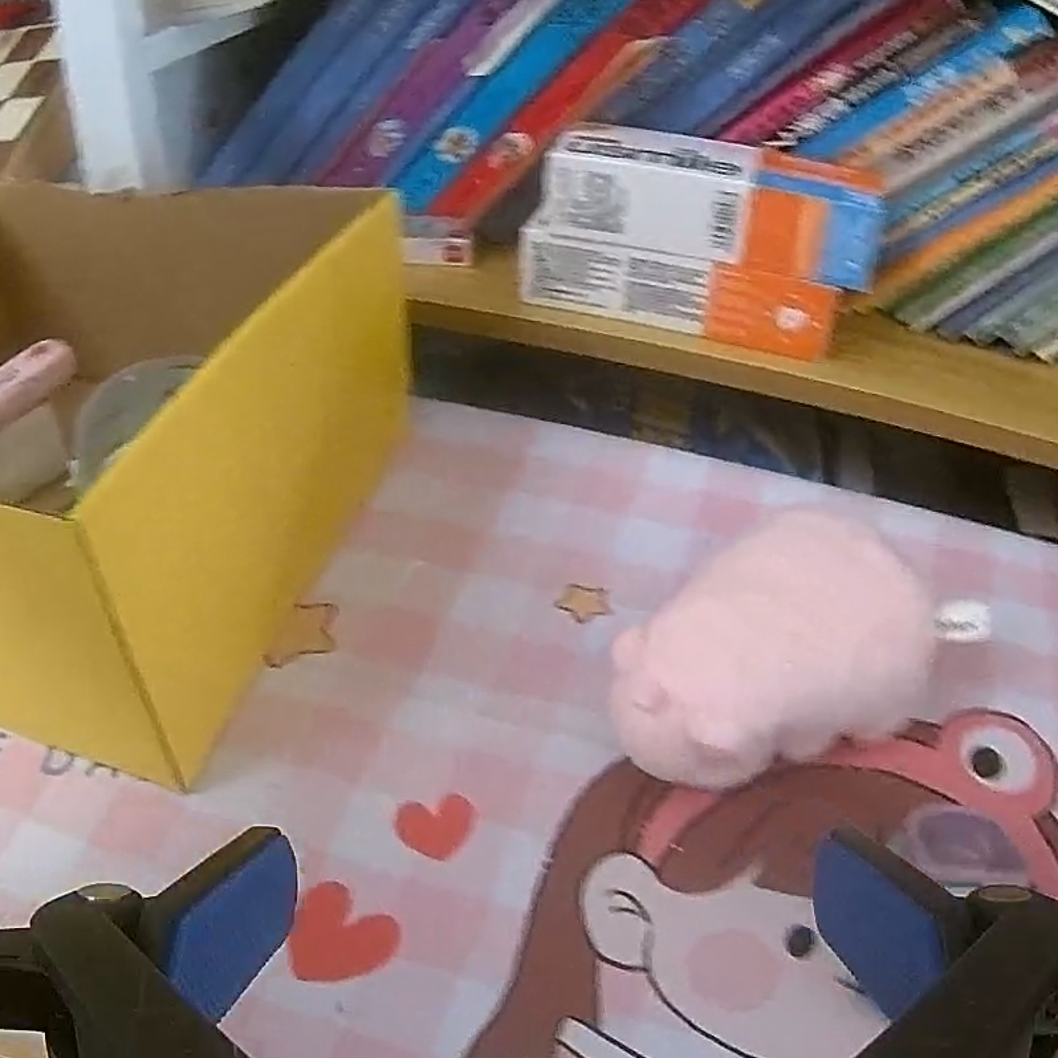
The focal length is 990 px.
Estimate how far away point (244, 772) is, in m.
0.317
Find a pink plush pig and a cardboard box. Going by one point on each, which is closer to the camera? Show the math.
Pink plush pig: pixel (806, 637), depth ~ 28.3 cm
Cardboard box: pixel (106, 630), depth ~ 25.1 cm
Compare the depths: 25.1 < 28.3
Closer to the camera: cardboard box
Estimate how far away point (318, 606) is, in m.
0.371
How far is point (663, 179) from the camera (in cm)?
39.1
